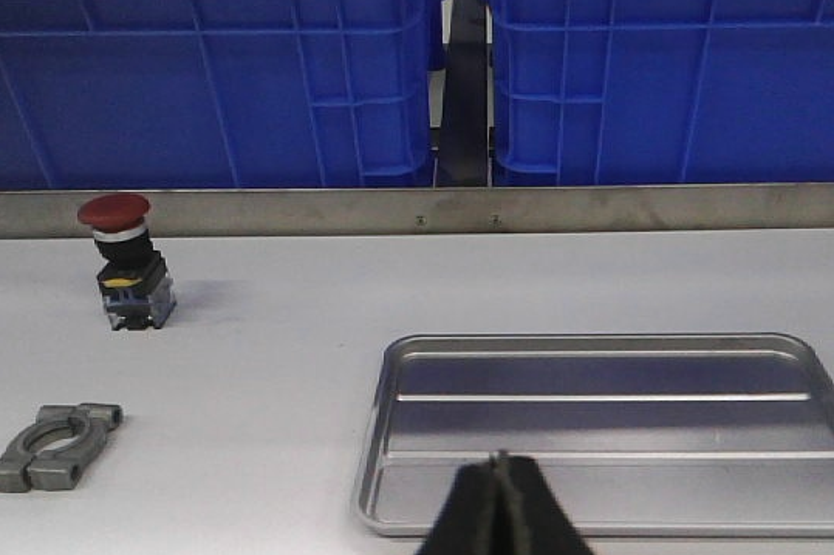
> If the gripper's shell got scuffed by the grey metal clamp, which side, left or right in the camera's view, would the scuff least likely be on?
Right.
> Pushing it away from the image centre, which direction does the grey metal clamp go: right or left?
Left.
